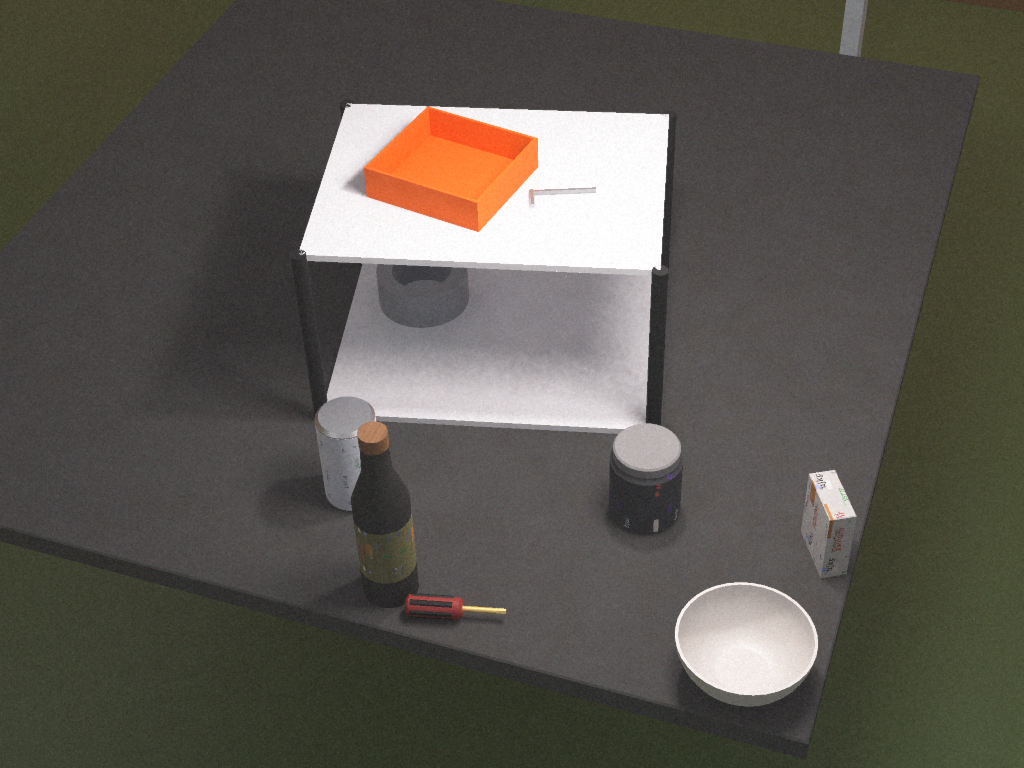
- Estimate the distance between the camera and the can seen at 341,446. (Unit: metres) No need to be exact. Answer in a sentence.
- I'd say 1.7 meters.
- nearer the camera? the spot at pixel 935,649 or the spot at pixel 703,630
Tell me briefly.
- Closer: the spot at pixel 703,630
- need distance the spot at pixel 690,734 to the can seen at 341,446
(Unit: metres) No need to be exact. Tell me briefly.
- Around 0.9 meters.
